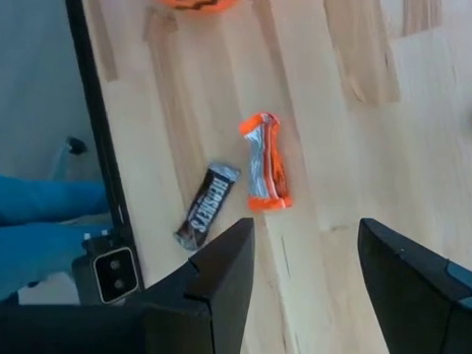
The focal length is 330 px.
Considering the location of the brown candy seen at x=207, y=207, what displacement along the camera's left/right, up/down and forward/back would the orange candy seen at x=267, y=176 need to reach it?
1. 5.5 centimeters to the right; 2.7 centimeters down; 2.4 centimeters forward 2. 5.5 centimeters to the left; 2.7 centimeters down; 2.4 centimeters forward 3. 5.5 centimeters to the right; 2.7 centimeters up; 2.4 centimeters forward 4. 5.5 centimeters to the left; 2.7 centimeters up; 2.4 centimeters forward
2
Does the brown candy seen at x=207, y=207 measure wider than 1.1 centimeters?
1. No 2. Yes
2
